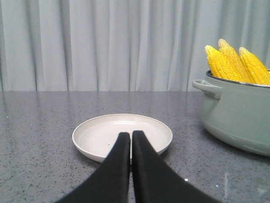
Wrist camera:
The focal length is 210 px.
**Is it more than 30 centimetres from the camera to the white plate at <106, 131>?**
yes

**Identify the one closer to the camera: the corn at <236, 63> or the surface at <150, 78>.**
the corn at <236, 63>

**the surface at <209, 158> further from lens than the surface at <246, 71>**
no

**From the camera's point of view, which is nearer: the surface at <77, 123> or the surface at <183, 142>?**
the surface at <183, 142>

**Distance from camera to the surface at <99, 168>: does it exceed 3.2 centimetres?**
yes

**From this vantage point, how far off is the surface at <39, 145>?**
42.3 centimetres

